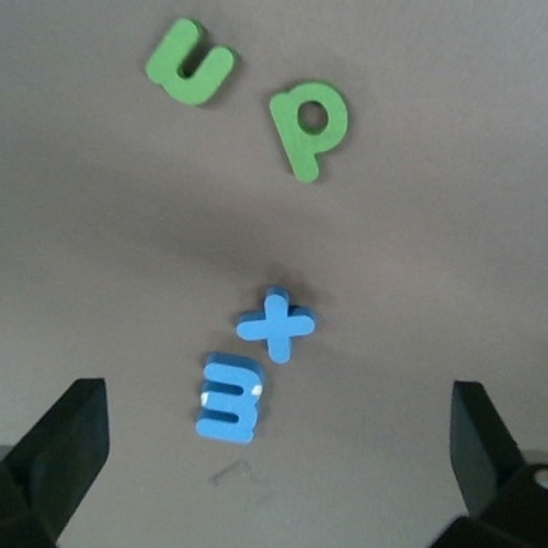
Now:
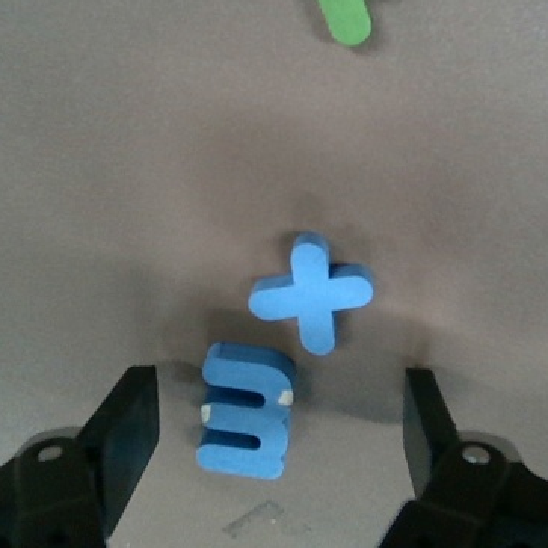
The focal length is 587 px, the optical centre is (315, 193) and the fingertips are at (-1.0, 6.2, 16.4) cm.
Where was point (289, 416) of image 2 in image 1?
[258, 402]
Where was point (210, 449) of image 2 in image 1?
[205, 422]
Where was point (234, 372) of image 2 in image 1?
[224, 372]
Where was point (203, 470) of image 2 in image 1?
[199, 436]
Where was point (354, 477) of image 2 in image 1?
[300, 444]
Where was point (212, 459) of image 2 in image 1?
[206, 429]
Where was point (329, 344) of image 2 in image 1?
[287, 357]
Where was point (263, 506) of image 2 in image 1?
[238, 463]
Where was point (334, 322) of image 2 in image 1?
[290, 343]
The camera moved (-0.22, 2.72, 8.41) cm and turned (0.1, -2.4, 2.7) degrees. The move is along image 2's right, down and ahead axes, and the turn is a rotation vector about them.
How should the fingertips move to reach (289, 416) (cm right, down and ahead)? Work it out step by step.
Same point in image 1: (258, 402)
Lens distortion: small, but there's too little parallax to triangulate reliably
Depth by eye ≈ 16.0 cm
Right of the camera = (x − centre x) × depth / focal length = (289 − 315) × 16.0 / 587 = -0.7 cm
Down from the camera = (y − centre y) × depth / focal length = (416 − 193) × 16.0 / 587 = 6.1 cm
Offset = (right, down, depth) − fingertips = (-0.7, 6.1, 16.0) − (-1.0, 6.2, 16.4) = (0.3, -0.1, -0.4) cm
Would closing now pinch that exact spot? yes
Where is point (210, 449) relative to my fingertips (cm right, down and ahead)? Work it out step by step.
Same point in image 1: (205, 422)
Lens distortion: small
With the camera's turn undone = (205, 422) rotated by (-0.1, 2.4, -2.7) degrees = (241, 426)
Parallax in x = 241 − 210 = 31 px
Pixels from centre = 241 − 315 = -74 px
Depth = (focal length × move right − pixels from centre × move ahead) / parallax = (587 × (-0.22) − (-74) × 8.41) / 31 = (-129.14 − (-622.34)) / 31 = 493.2 / 31 = 15.9 cm
Right of the camera = (x − centre x) × depth / focal length = (210 − 315) × 15.9 / 587 = -2.8 cm
Down from the camera = (y − centre y) × depth / focal length = (449 − 193) × 15.9 / 587 = 6.9 cm
Offset = (right, down, depth) − fingertips = (-2.8, 6.9, 15.9) − (-1.0, 6.2, 16.4) = (-1.8, 0.7, -0.5) cm
Would closing now pinch that exact spot? yes
